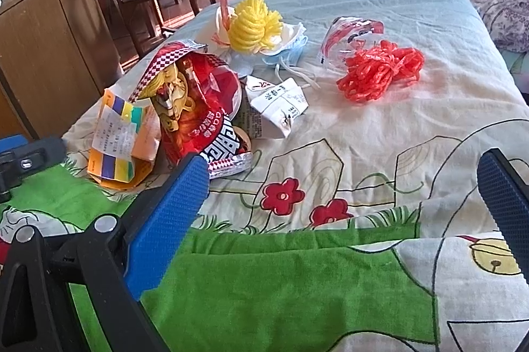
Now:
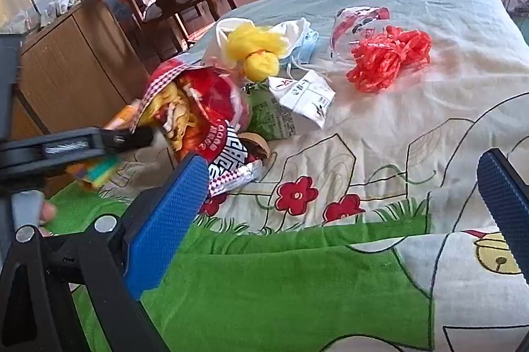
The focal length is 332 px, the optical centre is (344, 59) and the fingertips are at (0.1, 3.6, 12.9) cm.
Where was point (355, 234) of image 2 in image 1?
[346, 238]
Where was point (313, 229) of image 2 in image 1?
[303, 231]
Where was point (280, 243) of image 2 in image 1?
[268, 243]
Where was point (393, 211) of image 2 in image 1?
[385, 217]
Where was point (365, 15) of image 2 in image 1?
[360, 26]
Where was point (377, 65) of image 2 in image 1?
[370, 76]
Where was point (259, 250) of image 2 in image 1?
[250, 250]
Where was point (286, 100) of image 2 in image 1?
[257, 103]
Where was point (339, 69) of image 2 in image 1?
[327, 76]
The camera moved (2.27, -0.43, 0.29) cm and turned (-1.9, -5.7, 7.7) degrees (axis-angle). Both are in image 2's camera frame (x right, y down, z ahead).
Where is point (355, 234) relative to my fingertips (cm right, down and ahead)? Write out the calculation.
Match in image 1: (346, 238)
Lens distortion: large, but it has little effect on this depth
With the camera's turn undone = (346, 238) rotated by (1.9, 5.7, -7.7) degrees = (402, 222)
Disparity in x = 402 - 355 = 47 px
Pixels from centre = 402 - 344 = 58 px
Depth = (focal length × move right - pixels from centre × move ahead) / disparity = (332 × 2.27 - 58 × 0.29) / 47 = (753.64 - 16.82) / 47 = 736.82 / 47 = 15.7 cm
Right of the camera ≈ 0.6 cm
Down from the camera ≈ 9.2 cm
Offset = (right, down, depth) - fingertips = (0.6, 9.2, 15.7) - (0.1, 3.6, 12.9) = (0.5, 5.6, 2.8) cm
Between the fingers? no
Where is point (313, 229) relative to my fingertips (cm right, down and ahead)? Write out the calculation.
Match in image 1: (303, 231)
Lens distortion: large, but it has little effect on this depth
With the camera's turn undone = (303, 231) rotated by (1.9, 5.7, -7.7) degrees = (359, 218)
Disparity in x = 359 - 313 = 46 px
Pixels from centre = 359 - 344 = 15 px
Depth = (focal length × move right - pixels from centre × move ahead) / disparity = (332 × 2.27 - 15 × 0.29) / 46 = (753.64 - 4.35) / 46 = 749.29 / 46 = 16.3 cm
Right of the camera ≈ -1.7 cm
Down from the camera ≈ 9.2 cm
Offset = (right, down, depth) - fingertips = (-1.7, 9.2, 16.3) - (0.1, 3.6, 12.9) = (-1.8, 5.6, 3.4) cm
Between the fingers? no
